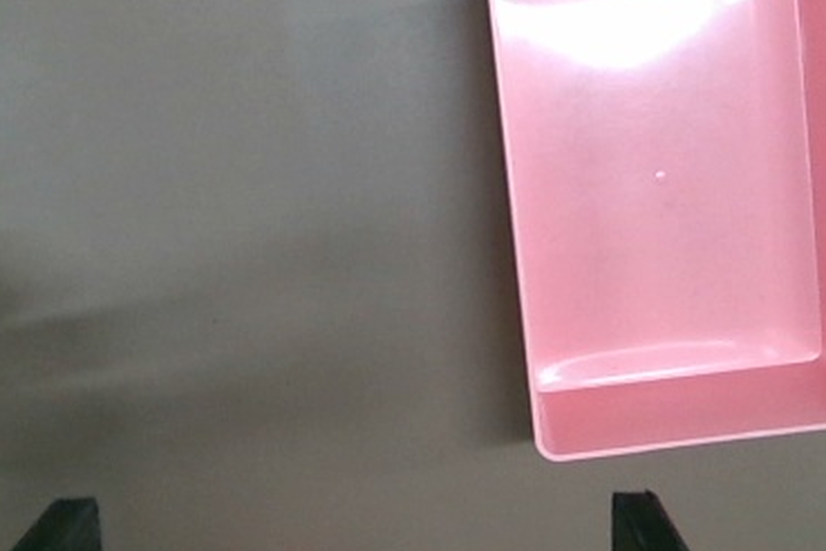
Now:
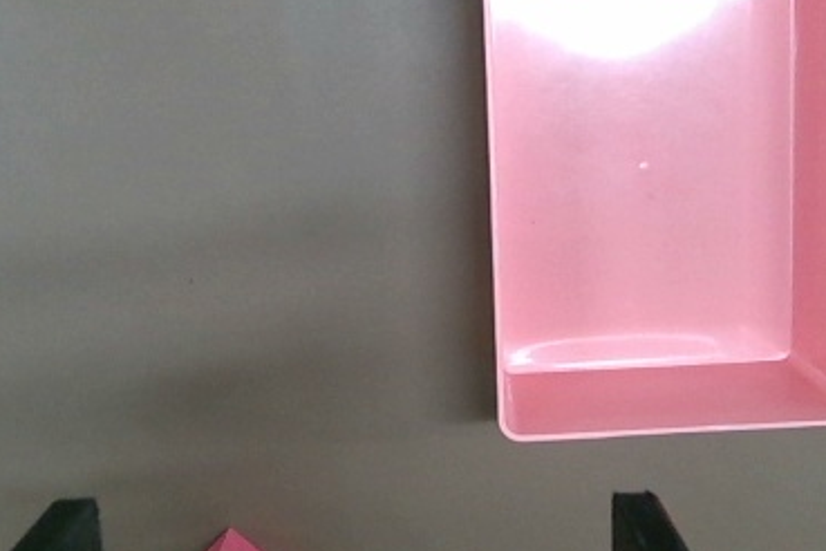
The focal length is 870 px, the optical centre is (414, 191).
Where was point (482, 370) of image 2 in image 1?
[512, 391]
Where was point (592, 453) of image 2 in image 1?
[629, 468]
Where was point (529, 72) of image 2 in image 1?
[539, 89]
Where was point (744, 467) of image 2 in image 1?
[784, 471]
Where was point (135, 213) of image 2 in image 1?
[155, 257]
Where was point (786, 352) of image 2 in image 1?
[818, 353]
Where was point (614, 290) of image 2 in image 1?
[640, 301]
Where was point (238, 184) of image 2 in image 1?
[256, 221]
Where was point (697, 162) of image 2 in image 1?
[713, 167]
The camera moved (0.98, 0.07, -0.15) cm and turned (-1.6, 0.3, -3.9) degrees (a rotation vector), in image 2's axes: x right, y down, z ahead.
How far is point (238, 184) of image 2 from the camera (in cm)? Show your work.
Same point in image 1: (256, 221)
Lens distortion: small
Without the rotation = (256, 221) rotated by (1.6, -0.3, 3.9) degrees = (251, 186)
Parallax in x = 251 − 238 = 13 px
Pixels from centre = 251 − 414 = -163 px
Depth = (focal length × move right − pixels from centre × move ahead) ÷ parallax = (870 × 0.98 − (-163) × (-0.15)) ÷ 13 = (852.6 − 24.45) ÷ 13 = 828.15 ÷ 13 = 63.7 cm
